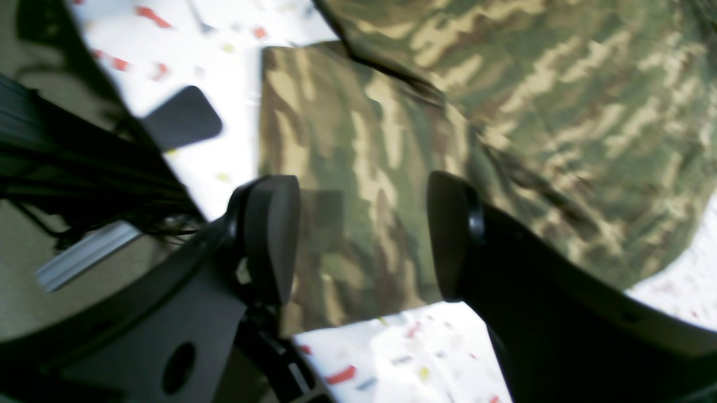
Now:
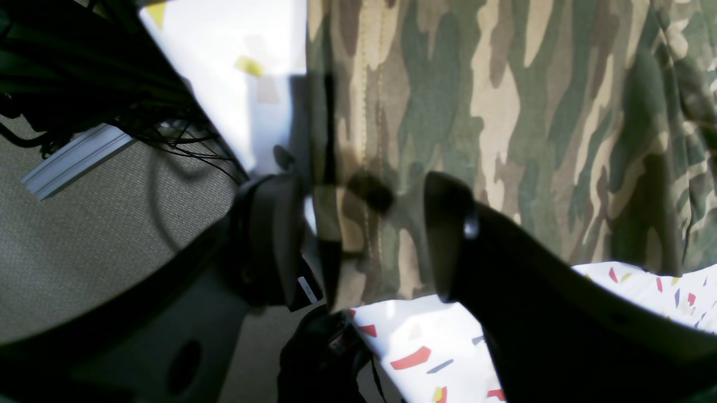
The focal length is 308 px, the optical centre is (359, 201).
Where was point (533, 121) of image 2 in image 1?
[405, 198]
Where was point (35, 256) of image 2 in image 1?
hidden
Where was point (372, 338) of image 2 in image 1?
[308, 356]
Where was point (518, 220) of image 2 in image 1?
[408, 263]
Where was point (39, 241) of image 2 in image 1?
hidden
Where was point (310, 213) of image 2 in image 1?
hidden
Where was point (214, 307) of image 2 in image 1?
on the gripper
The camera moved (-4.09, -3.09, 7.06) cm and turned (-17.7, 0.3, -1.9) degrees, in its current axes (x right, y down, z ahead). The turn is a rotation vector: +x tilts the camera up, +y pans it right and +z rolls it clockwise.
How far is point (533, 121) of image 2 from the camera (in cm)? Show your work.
Same point in image 1: (405, 198)
Lens distortion: small
Without the rotation = (405, 198) rotated by (17.7, -0.3, 1.9) degrees = (407, 101)
Disparity in x = 407 - 533 = -126 px
Pixels from centre = 407 - 359 = 48 px
Depth = (focal length * move right - pixels from centre * move ahead) / disparity = (308 * (-4.09) - 48 * 7.06) / (-126) = (-1259.72 - 338.88) / (-126) = -1598.6 / (-126) = 12.7 cm
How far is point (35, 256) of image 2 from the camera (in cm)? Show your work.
Same point in image 1: hidden, so can't triangulate
Depth: about 67.6 cm
